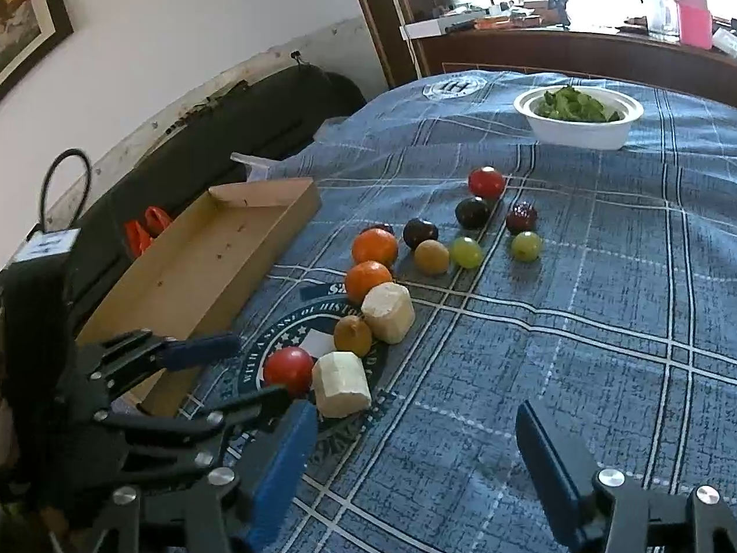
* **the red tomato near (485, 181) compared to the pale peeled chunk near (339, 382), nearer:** the pale peeled chunk
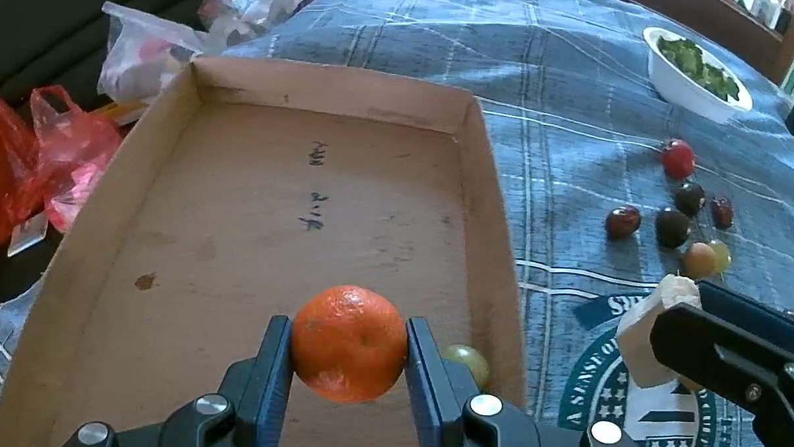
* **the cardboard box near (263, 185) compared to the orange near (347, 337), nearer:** the orange
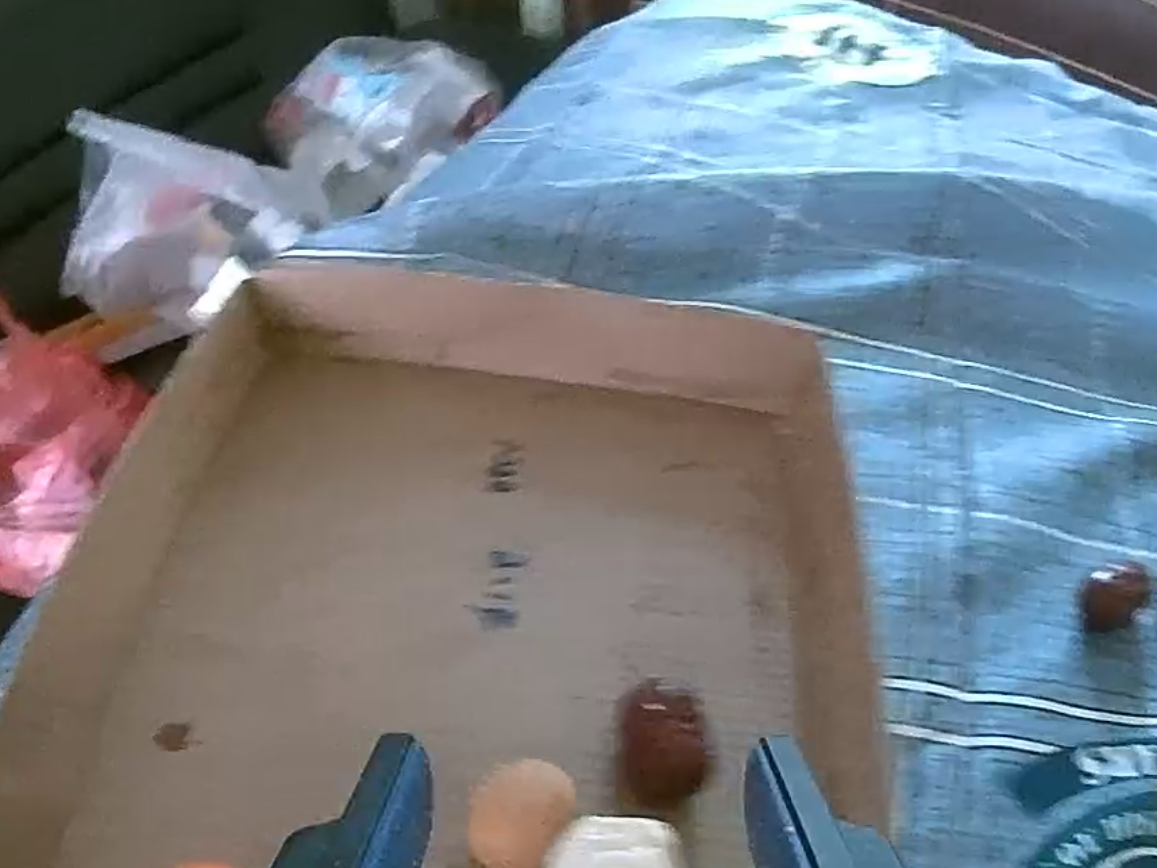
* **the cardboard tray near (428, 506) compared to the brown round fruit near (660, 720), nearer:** the brown round fruit
